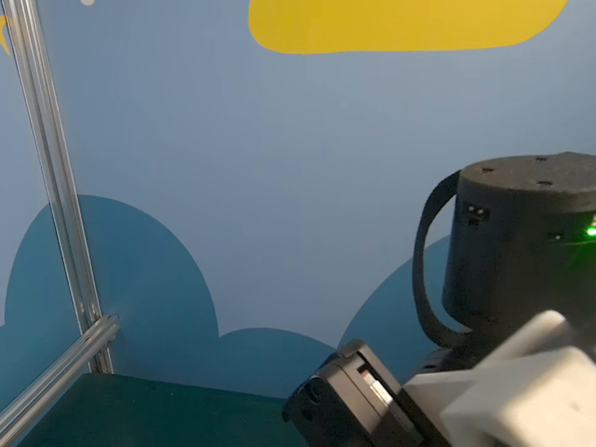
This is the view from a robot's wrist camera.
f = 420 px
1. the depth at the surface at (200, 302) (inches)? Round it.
28 inches
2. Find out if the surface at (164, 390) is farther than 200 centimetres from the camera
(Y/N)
N
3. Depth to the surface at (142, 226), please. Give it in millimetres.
687 millimetres
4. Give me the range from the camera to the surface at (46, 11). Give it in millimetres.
612 millimetres
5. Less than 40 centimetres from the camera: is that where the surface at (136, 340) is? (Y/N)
N
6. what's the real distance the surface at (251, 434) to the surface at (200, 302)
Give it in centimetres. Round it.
23 centimetres
